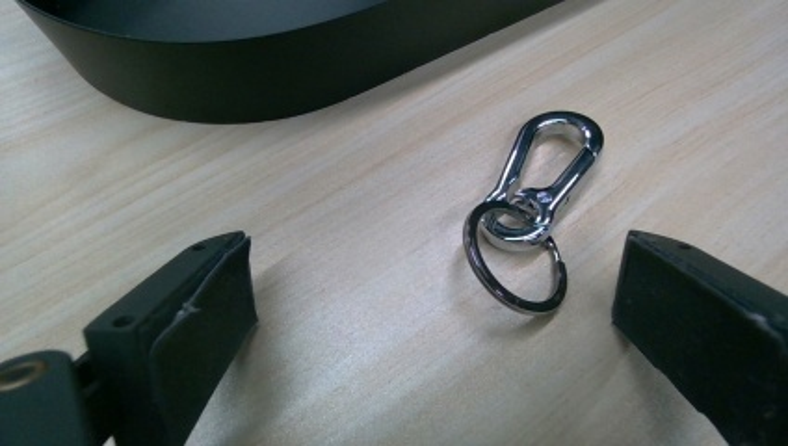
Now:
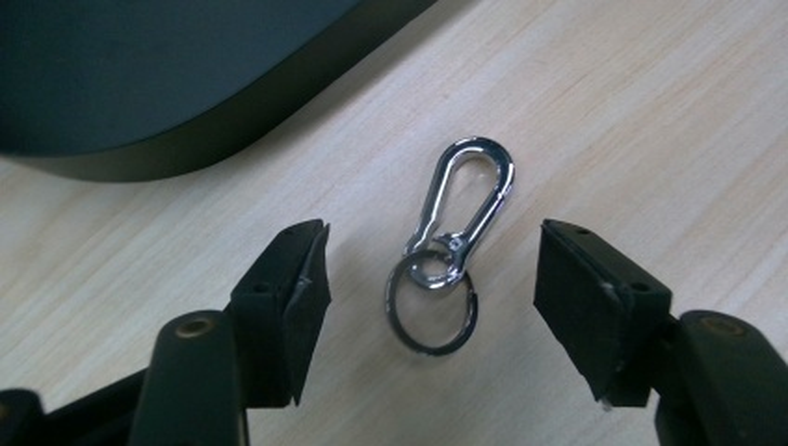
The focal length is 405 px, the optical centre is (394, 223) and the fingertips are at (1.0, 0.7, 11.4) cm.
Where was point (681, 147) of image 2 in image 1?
[777, 152]
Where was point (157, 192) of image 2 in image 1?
[228, 134]
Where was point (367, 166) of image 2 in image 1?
[443, 134]
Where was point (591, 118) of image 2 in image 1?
[673, 118]
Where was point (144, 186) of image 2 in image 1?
[216, 128]
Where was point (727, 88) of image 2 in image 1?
out of view
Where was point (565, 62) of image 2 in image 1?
[640, 73]
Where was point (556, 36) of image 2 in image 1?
[627, 56]
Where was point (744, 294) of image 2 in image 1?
out of view
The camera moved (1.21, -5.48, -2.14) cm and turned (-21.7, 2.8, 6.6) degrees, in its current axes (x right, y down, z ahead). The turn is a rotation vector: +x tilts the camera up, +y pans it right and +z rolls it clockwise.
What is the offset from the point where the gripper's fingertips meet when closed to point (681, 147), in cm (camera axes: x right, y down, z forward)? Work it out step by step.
Same point in image 1: (777, 152)
Lens distortion: small
With the camera's turn undone = (777, 152) rotated by (21.7, -2.8, -6.6) degrees = (782, -70)
Parallax in y = -70 - 147 = -217 px
Pixels from centre = -70 - 223 = -293 px
Depth = (focal length × move down - pixels from centre × move ahead) / parallax = (405 × (-5.48) - (-293) × (-2.14)) / (-217) = (-2219.4 - 627.02) / (-217) = -2846.42 / (-217) = 13.1 cm
Right of the camera = (x - centre x) × depth / focal length = (681 - 394) × 13.1 / 405 = 9.3 cm
Down from the camera = (y - centre y) × depth / focal length = (147 - 223) × 13.1 / 405 = -2.5 cm
From the fingertips = (right, down, depth) - fingertips = (9.3, -2.5, 13.1) - (1.0, 0.7, 11.4) = (8.3, -3.2, 1.7) cm
Would the fingertips close on that exact spot? no
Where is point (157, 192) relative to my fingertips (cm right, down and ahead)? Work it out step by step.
Same point in image 1: (228, 134)
Lens distortion: small
With the camera's turn undone = (228, 134) rotated by (21.7, -2.8, -6.6) degrees = (152, -29)
Parallax in y = -29 - 192 = -221 px
Pixels from centre = -29 - 223 = -252 px
Depth = (focal length × move down - pixels from centre × move ahead) / parallax = (405 × (-5.48) - (-252) × (-2.14)) / (-221) = (-2219.4 - 539.28) / (-221) = -2758.68 / (-221) = 12.5 cm
Right of the camera = (x - centre x) × depth / focal length = (157 - 394) × 12.5 / 405 = -7.3 cm
Down from the camera = (y - centre y) × depth / focal length = (192 - 223) × 12.5 / 405 = -1.0 cm
From the fingertips = (right, down, depth) - fingertips = (-7.3, -1.0, 12.5) - (1.0, 0.7, 11.4) = (-8.3, -1.7, 1.1) cm
Would the fingertips close on that exact spot? no
